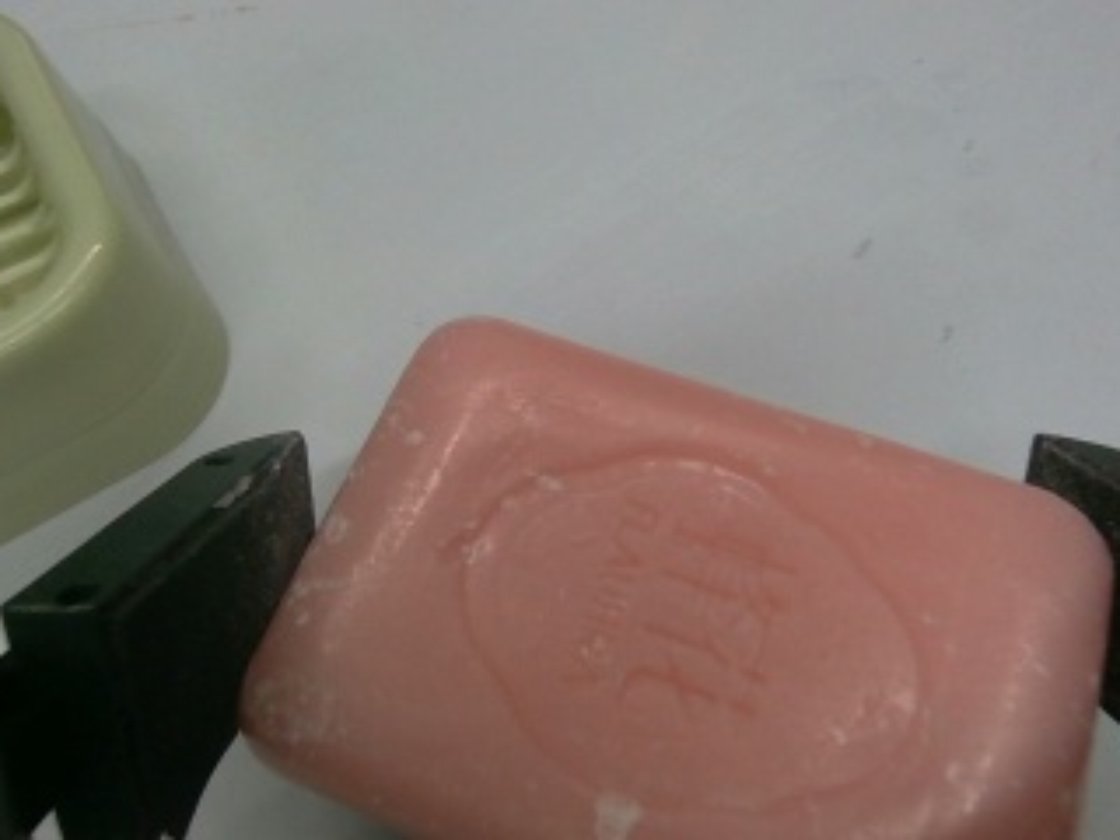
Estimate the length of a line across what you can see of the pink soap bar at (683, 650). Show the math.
Physical span ~ 6.9 cm
Edges: (320, 537), (1079, 774)
Span in pixels = sqrt((1079 - 320)**2 + (774 - 537)**2) = 795 px
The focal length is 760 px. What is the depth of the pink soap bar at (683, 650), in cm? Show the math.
Distance = focal length * physical span / span in pixels = 760 * 6.9 / 795 = 6.6 cm
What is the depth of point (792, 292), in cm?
13.8
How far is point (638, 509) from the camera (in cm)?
7.1
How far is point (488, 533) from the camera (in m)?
0.071
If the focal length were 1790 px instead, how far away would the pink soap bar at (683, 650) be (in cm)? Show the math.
Distance = focal length * physical span / span in pixels = 1790 * 6.9 / 795 = 15.5 cm
